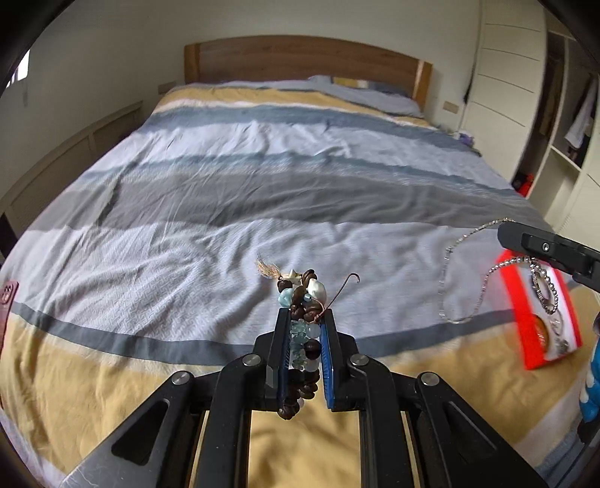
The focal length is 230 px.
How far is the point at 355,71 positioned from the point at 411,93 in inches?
18.83

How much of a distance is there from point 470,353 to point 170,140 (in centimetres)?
85.4

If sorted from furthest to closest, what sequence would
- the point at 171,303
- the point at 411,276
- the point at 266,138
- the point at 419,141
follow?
the point at 419,141, the point at 266,138, the point at 411,276, the point at 171,303

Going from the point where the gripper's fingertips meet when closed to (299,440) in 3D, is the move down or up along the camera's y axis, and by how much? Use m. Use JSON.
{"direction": "down", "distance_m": 0.104}

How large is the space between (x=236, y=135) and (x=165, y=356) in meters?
0.616

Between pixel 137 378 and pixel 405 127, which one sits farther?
pixel 405 127

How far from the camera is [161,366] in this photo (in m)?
0.165

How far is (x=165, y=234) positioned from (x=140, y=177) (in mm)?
250

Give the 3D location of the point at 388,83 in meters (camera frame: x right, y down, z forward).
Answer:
(0.612, -1.261, 1.270)

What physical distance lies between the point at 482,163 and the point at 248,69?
1.529 meters

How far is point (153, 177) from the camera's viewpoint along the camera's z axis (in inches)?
15.44

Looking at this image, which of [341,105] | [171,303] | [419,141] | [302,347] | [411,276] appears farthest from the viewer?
[341,105]

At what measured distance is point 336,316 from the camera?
22.6cm

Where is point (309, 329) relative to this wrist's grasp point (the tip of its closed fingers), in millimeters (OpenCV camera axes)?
(2, 0, -23)

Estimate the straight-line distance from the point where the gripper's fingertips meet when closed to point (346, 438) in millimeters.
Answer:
115

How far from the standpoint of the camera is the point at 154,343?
0.584 feet

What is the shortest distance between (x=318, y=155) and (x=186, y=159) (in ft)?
1.026

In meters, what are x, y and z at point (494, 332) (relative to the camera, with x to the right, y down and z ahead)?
(0.245, 0.100, 0.213)

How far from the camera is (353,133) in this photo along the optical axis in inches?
27.77

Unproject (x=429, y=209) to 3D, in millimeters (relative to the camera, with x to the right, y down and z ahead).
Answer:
(238, -90, 394)

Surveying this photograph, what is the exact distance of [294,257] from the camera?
27.4cm

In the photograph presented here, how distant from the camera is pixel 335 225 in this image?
0.323 metres

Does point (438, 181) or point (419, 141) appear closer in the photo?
point (438, 181)

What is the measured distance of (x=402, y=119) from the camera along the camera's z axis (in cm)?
109.4

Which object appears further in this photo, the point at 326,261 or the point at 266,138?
the point at 266,138

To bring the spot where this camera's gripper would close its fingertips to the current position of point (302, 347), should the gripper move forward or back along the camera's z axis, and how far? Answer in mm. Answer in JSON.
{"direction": "back", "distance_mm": 29}

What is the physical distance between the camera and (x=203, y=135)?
59.1 centimetres
